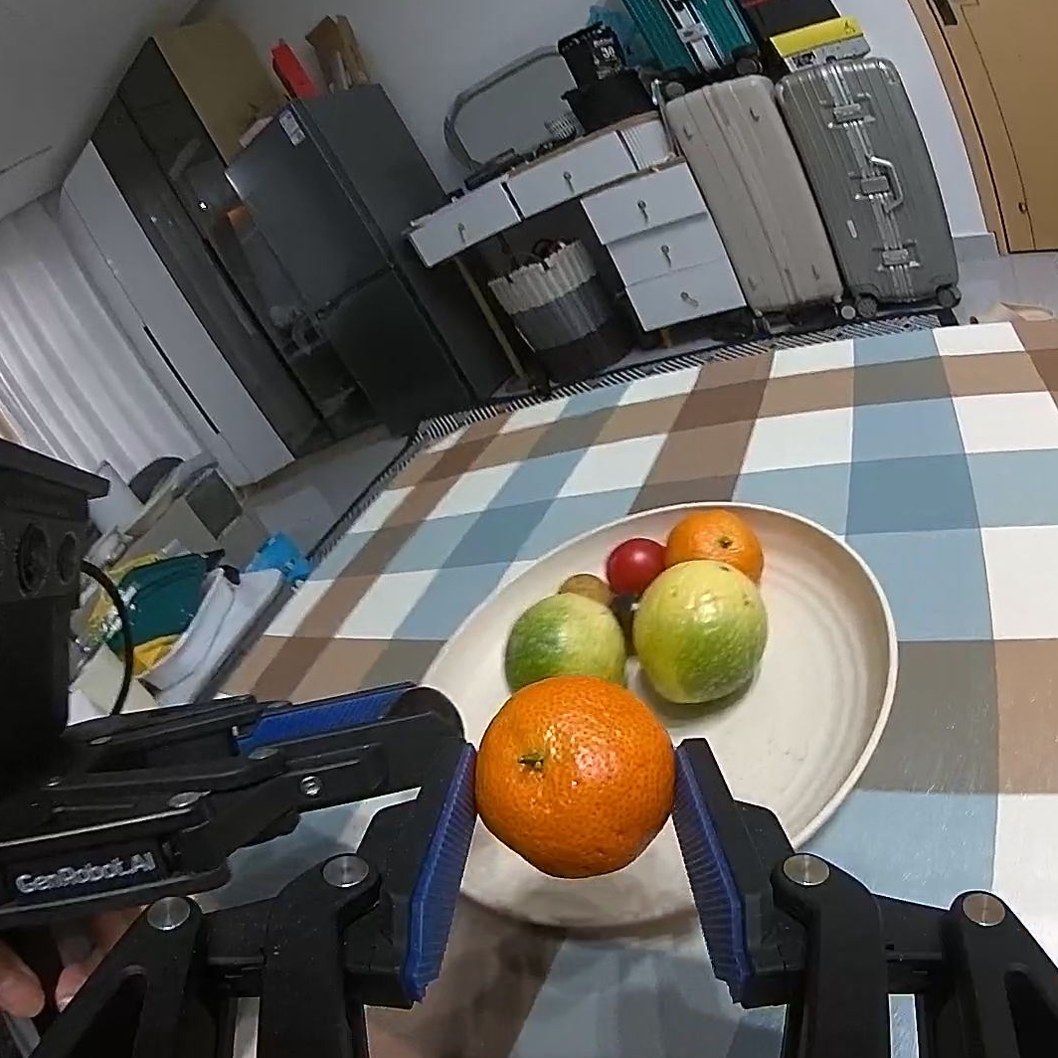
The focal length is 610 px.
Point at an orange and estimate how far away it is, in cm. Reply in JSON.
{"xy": [574, 760], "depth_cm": 10.7}
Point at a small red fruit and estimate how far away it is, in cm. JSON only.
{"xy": [634, 562], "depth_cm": 26.2}
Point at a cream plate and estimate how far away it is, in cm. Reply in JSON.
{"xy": [794, 737], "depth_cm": 19.7}
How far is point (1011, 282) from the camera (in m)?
1.279
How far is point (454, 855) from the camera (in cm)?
9.1
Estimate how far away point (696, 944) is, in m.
0.162
